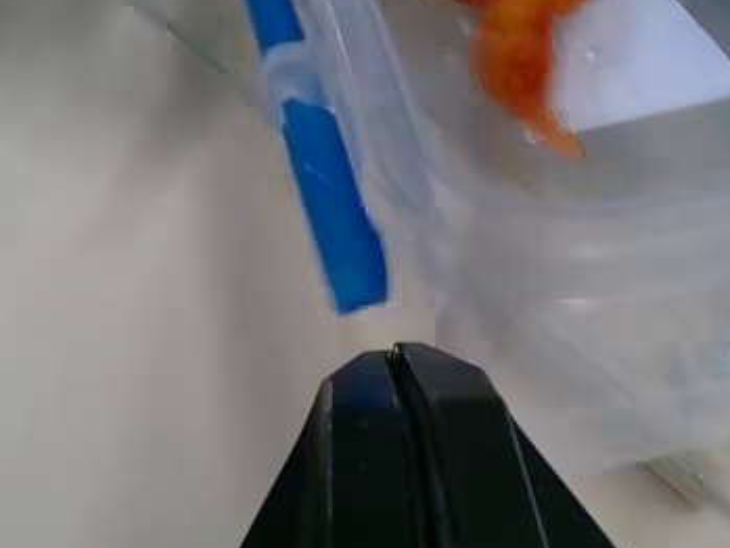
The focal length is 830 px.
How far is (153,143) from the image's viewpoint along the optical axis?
0.225m

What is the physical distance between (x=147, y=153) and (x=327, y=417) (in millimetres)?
165

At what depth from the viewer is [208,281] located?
192 millimetres

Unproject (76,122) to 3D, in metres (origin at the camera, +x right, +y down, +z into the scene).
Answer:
(-0.081, -0.043, 0.233)

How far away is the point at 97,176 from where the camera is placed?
21.8 cm

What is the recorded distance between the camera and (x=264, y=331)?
0.593ft

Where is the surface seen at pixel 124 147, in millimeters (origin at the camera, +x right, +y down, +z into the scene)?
(-65, -34, 225)

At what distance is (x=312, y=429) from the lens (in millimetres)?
74

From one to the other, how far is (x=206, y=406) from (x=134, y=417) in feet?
0.050

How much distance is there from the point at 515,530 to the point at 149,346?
0.134 m

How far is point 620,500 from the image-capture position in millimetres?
146

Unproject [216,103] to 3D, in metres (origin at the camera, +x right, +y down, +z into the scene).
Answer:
(-0.041, -0.047, 0.232)

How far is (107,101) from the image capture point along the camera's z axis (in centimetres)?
23.8

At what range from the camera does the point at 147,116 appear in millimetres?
232

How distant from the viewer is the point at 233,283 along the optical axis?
7.51 inches
